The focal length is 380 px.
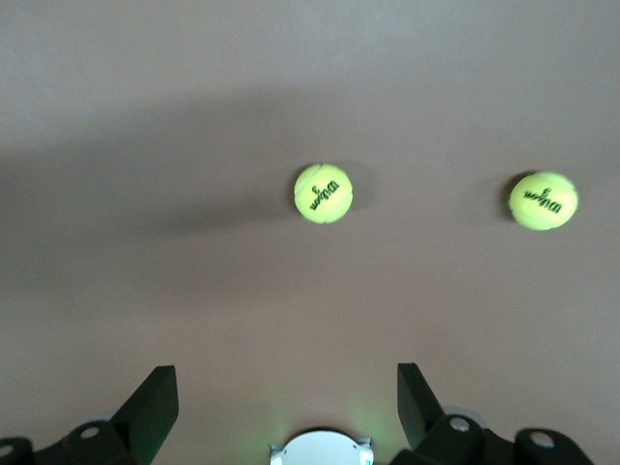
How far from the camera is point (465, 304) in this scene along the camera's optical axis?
0.548 m

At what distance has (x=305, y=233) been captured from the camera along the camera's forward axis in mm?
496

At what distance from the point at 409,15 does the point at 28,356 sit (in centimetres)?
71.7

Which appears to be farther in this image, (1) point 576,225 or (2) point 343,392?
(2) point 343,392

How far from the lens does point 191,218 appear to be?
19.11 inches

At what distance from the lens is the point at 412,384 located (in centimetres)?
12.8

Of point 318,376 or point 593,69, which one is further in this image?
point 318,376

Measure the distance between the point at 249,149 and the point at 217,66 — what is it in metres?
0.096

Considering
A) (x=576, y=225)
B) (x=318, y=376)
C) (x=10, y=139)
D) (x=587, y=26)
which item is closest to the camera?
(x=587, y=26)

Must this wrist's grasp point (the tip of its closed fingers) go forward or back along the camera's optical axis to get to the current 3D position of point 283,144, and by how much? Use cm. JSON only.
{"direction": "forward", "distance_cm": 28.3}

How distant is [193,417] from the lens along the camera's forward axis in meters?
0.643

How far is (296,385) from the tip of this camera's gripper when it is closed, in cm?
48.7

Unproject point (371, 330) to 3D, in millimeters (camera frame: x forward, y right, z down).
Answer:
(567, 89, 146)

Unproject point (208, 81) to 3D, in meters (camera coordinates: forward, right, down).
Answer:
(0.416, -0.116, -0.170)

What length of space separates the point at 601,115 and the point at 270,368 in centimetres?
56.1

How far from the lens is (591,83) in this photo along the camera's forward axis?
1.377ft

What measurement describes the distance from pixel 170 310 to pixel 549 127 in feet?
1.821

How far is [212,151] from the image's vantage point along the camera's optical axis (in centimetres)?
44.9

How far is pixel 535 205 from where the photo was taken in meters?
0.427

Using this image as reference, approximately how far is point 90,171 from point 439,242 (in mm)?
455

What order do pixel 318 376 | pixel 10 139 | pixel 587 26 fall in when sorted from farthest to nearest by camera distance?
pixel 318 376
pixel 10 139
pixel 587 26

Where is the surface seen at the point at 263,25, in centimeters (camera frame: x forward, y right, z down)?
(39.3, -5.2, -22.0)

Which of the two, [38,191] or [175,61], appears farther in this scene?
[38,191]

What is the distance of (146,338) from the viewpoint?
0.568 m

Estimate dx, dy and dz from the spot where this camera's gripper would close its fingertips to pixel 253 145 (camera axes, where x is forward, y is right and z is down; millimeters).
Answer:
(283, -60, -165)

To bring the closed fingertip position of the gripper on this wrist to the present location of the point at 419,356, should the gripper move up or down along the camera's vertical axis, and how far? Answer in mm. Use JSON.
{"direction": "down", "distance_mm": 134}

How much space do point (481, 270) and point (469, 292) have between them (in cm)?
3.7
